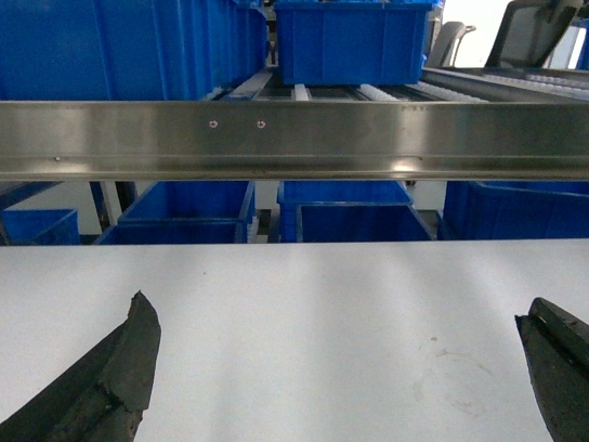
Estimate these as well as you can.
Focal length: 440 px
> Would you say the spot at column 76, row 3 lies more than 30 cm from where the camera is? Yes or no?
yes
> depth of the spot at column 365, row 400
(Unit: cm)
roughly 37.7 cm
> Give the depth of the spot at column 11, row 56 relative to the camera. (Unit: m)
roughly 0.505 m
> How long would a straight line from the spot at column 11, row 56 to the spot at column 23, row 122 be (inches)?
roughly 2.9 in
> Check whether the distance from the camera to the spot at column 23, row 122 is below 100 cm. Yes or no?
yes
